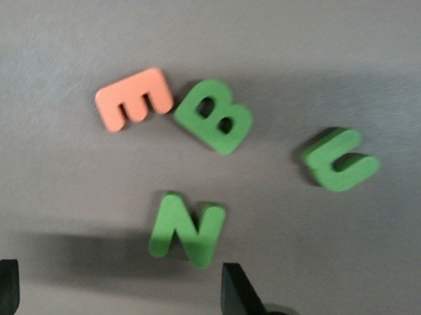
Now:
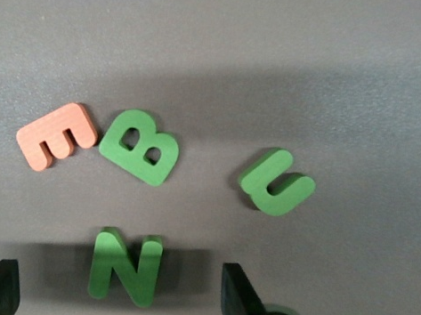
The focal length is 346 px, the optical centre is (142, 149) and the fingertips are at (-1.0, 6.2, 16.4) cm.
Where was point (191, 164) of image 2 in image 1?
[260, 136]
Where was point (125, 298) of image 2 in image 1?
[181, 260]
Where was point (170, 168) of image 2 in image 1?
[240, 139]
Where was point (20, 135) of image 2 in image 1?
[100, 96]
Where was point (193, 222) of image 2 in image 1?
[254, 192]
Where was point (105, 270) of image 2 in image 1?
[167, 231]
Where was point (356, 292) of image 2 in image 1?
[401, 272]
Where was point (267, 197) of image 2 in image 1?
[330, 173]
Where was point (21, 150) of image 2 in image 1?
[98, 111]
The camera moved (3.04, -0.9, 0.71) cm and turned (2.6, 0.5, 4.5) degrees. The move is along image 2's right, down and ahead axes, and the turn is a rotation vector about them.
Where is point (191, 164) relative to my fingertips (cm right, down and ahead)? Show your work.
Match in image 1: (260, 136)
Lens distortion: small
With the camera's turn undone = (260, 136) rotated by (-2.6, -0.5, -4.5) degrees = (256, 143)
Disparity in x = 256 - 191 = 65 px
Pixels from centre = 256 - 142 = 114 px
Depth = (focal length · move right - pixels from centre · move ahead) / disparity = (346 · 3.04 - 114 · 0.71) / 65 = (1051.84 - 80.94) / 65 = 970.9 / 65 = 14.9 cm
Right of the camera = (x - centre x) · depth / focal length = (191 - 142) · 14.9 / 346 = 2.1 cm
Down from the camera = (y - centre y) · depth / focal length = (164 - 149) · 14.9 / 346 = 0.6 cm
Offset = (right, down, depth) - fingertips = (2.1, 0.6, 14.9) - (-1.0, 6.2, 16.4) = (3.1, -5.6, -1.5) cm
Is that point where the fingertips would close? no
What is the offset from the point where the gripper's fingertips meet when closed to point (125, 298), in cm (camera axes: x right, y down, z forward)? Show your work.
Match in image 1: (181, 260)
Lens distortion: small
With the camera's turn undone = (181, 260) rotated by (-2.6, -0.5, -4.5) degrees = (188, 274)
Disparity in x = 188 - 125 = 63 px
Pixels from centre = 188 - 142 = 46 px
Depth = (focal length · move right - pixels from centre · move ahead) / disparity = (346 · 3.04 - 46 · 0.71) / 63 = (1051.84 - 32.66) / 63 = 1019.18 / 63 = 16.2 cm
Right of the camera = (x - centre x) · depth / focal length = (125 - 142) · 16.2 / 346 = -0.8 cm
Down from the camera = (y - centre y) · depth / focal length = (298 - 149) · 16.2 / 346 = 7.0 cm
Offset = (right, down, depth) - fingertips = (-0.8, 7.0, 16.2) - (-1.0, 6.2, 16.4) = (0.2, 0.8, -0.2) cm
Is that point where the fingertips would close? yes
